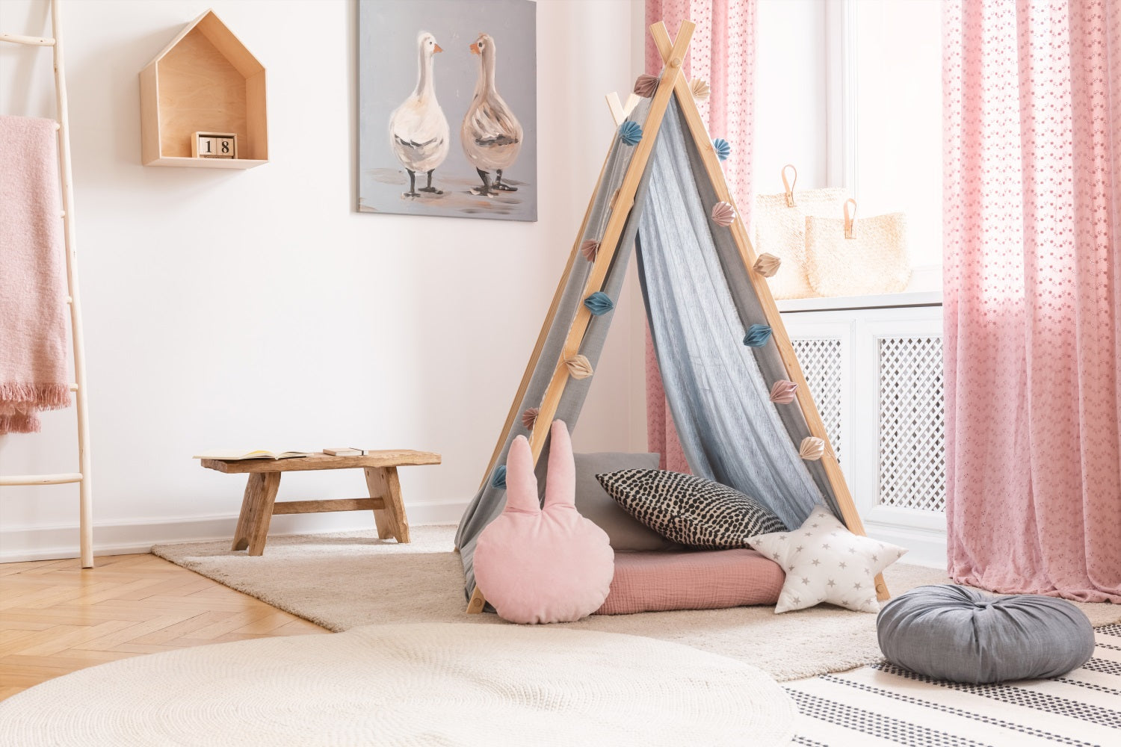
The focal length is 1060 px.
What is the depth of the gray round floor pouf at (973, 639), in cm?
181.2
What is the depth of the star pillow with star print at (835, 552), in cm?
236.7
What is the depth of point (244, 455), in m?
3.109
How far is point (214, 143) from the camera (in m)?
3.387
